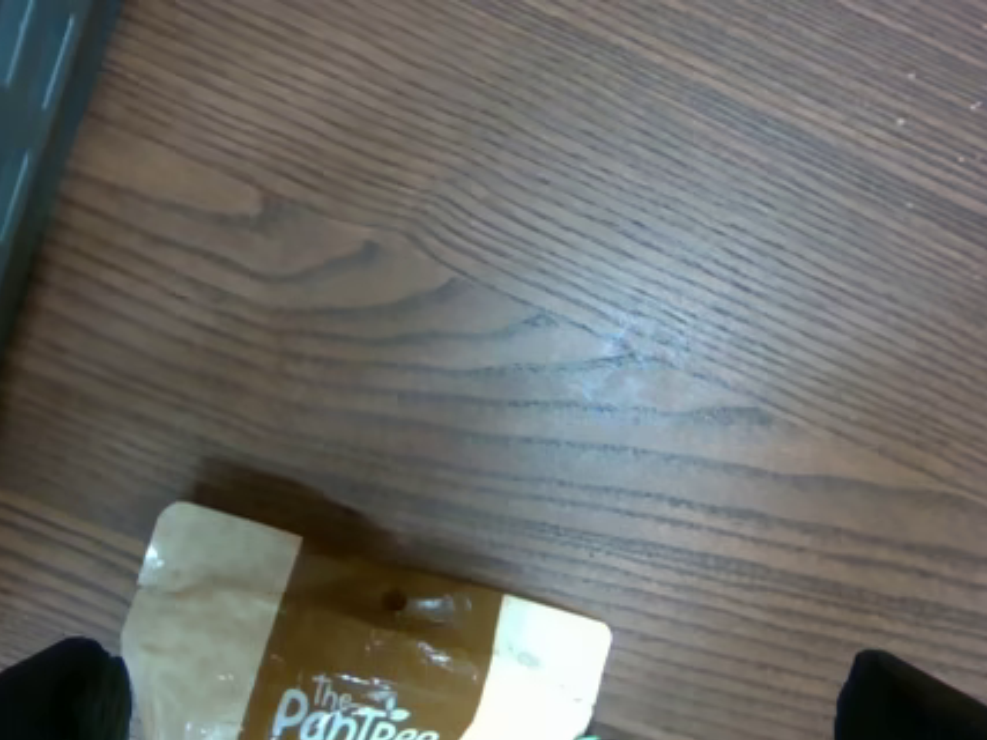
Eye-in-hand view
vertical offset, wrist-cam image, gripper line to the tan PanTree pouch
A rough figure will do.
10 centimetres down
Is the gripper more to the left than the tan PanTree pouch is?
No
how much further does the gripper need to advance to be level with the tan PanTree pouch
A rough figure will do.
10 centimetres
